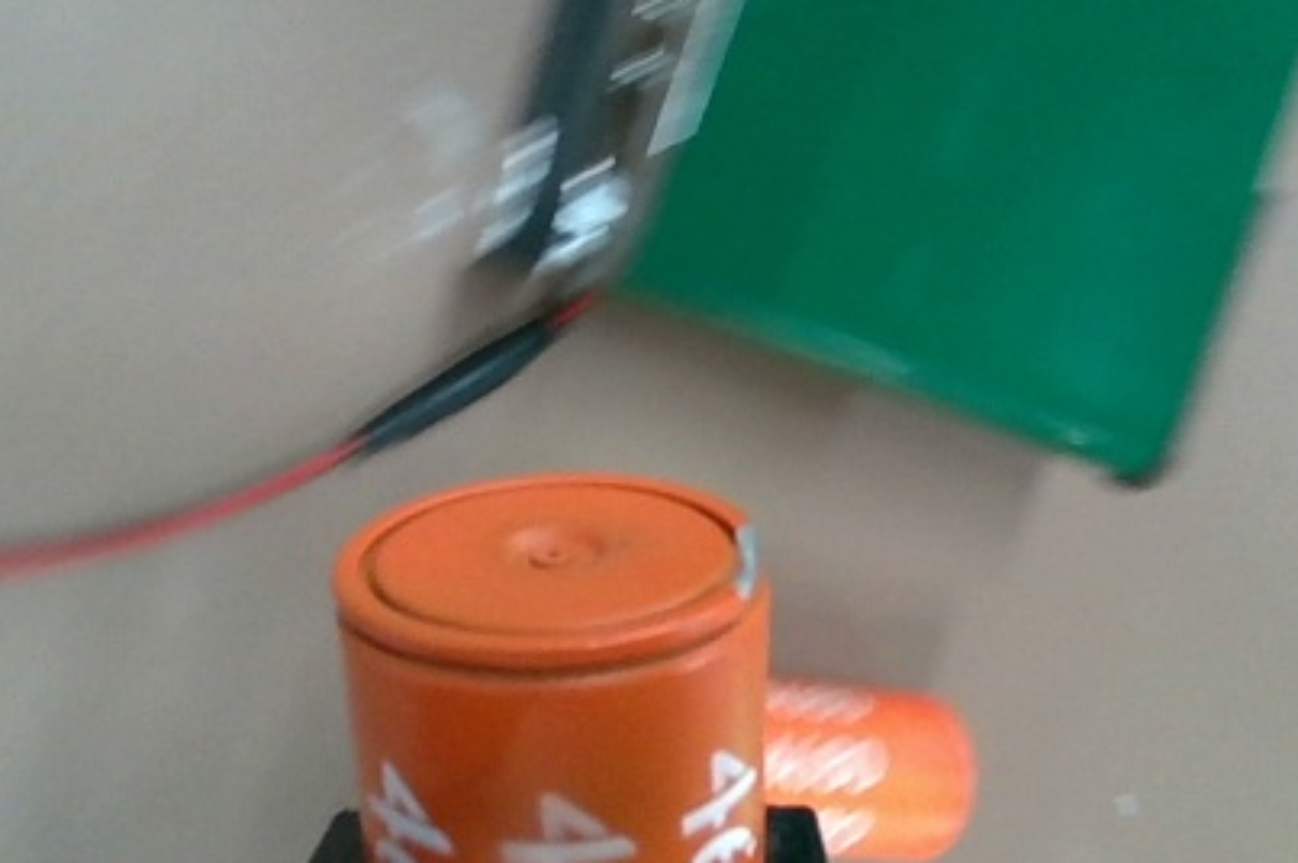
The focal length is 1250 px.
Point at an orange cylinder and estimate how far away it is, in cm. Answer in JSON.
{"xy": [555, 632], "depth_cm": 11.4}
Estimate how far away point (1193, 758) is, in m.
0.422
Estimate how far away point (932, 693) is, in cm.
38.2
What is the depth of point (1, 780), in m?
0.292
